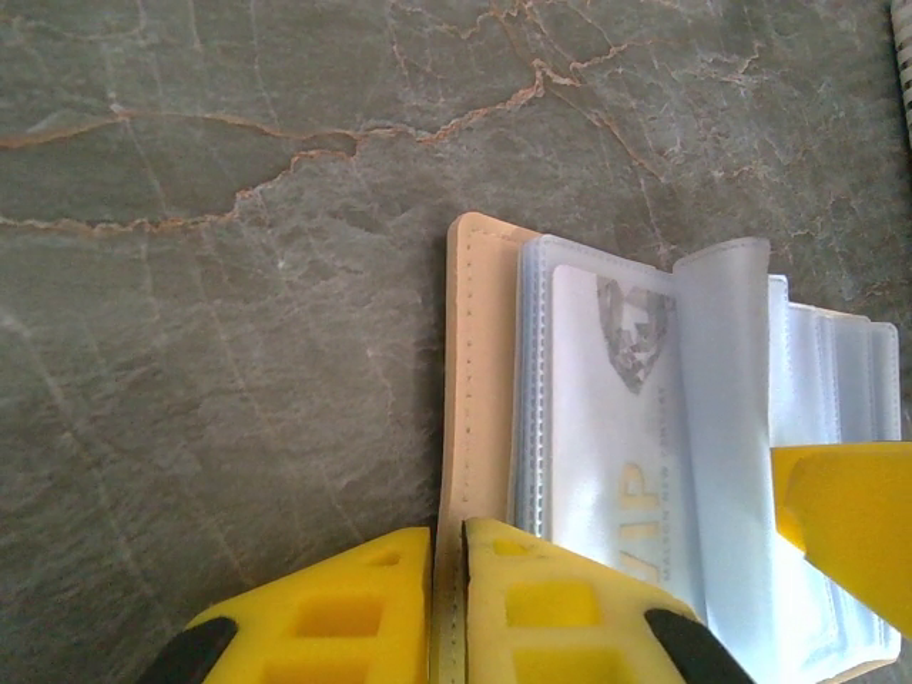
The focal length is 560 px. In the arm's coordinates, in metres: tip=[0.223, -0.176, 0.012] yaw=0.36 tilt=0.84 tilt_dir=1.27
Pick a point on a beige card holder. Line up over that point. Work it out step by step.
Beige card holder: at (482, 242)
Where the gripper would land: (439, 546)
Offset right in the picture ~ 0.006 m
Offset up in the picture ~ 0.055 m
Picture right, in the arm's axes = (cos(yaw), sin(yaw)) = (cos(0.36), sin(0.36)) = (0.936, 0.352)
Picture up, in the arm's axes = (-sin(yaw), cos(yaw)) = (-0.352, 0.936)
Move = offset right * picture right + offset up * picture up = 0.006 * (0.936, 0.352) + 0.055 * (-0.352, 0.936) = (-0.014, 0.054) m
Target = tip + move = (0.223, -0.176) + (-0.014, 0.054) = (0.209, -0.122) m
Length of the move = sqrt((-0.014)**2 + 0.054**2) = 0.056 m
Already lined up (within 0.02 m)? 0.056 >= 0.02, so no
